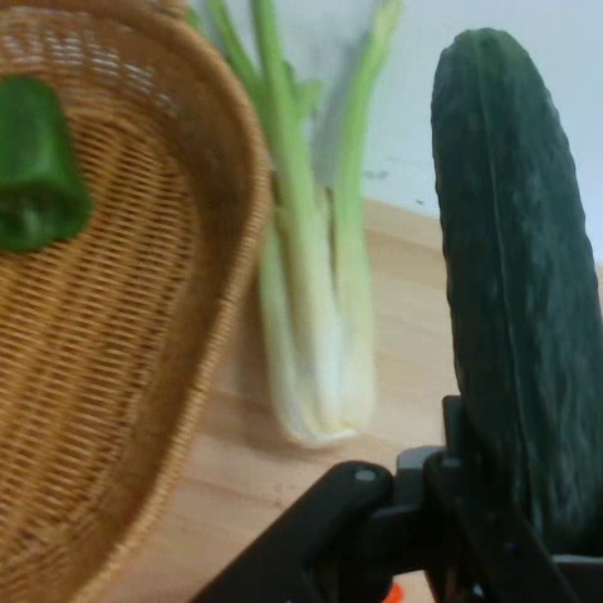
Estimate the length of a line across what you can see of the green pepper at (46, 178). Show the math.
Real size ≈ 8.6 cm
Edge pixels: (46, 84), (46, 246)
Apparent size = 246 - 84 = 162 px
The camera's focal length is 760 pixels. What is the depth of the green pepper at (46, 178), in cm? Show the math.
Distance from the camera = focal length · real size / apparent size = 760 · 8.6 / 162 = 40.3 cm
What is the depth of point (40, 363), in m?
0.406
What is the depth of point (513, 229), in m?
0.141
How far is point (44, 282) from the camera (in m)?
0.420
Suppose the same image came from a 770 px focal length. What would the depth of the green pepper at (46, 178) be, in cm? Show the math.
Distance from the camera = focal length · real size / apparent size = 770 · 8.6 / 162 = 40.9 cm
